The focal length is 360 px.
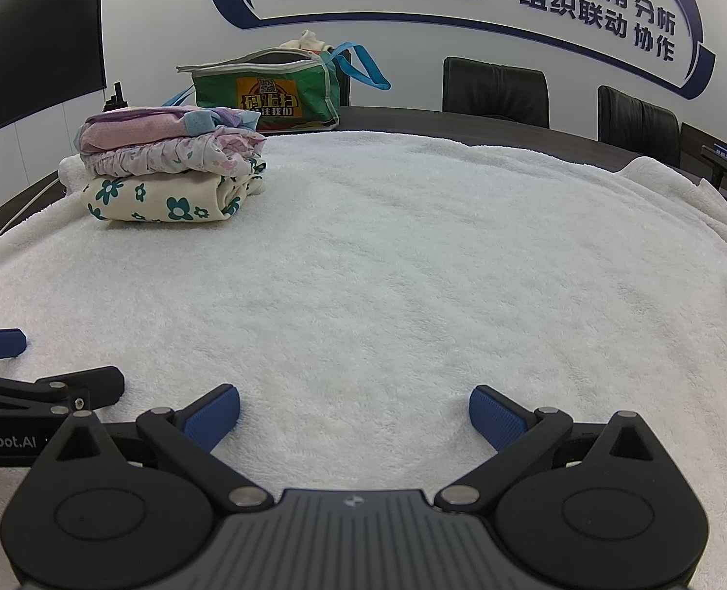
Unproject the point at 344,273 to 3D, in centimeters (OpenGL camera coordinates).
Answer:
(-1.1, 1.3, -22.0)

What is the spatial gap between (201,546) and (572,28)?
2.84 metres

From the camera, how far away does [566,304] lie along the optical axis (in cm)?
20.0

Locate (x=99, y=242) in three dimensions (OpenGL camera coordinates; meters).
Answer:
(-0.241, 0.050, -0.265)

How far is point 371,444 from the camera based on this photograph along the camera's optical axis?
127 millimetres

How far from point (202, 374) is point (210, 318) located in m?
0.04

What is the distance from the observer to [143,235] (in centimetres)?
26.9

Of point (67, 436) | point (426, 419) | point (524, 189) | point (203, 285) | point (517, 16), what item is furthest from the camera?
point (517, 16)

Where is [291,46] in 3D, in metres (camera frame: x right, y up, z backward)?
(-0.346, 1.218, -1.446)

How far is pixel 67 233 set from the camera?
0.933 ft

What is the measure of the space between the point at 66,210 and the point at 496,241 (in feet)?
1.43

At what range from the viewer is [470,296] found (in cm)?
20.4

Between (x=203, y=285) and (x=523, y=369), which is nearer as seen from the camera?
(x=523, y=369)

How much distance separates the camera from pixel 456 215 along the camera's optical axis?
299 mm

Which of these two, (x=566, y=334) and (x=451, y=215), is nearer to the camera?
(x=566, y=334)

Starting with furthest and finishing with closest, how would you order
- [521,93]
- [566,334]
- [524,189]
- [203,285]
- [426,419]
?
[521,93]
[524,189]
[203,285]
[566,334]
[426,419]

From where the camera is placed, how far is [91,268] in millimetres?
231

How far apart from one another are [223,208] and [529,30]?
8.338 ft

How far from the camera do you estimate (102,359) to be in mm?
157

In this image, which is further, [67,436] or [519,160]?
[519,160]

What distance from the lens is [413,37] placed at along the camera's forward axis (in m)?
1.91

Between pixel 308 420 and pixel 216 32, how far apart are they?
2.83 metres

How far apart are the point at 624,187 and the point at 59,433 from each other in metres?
0.61
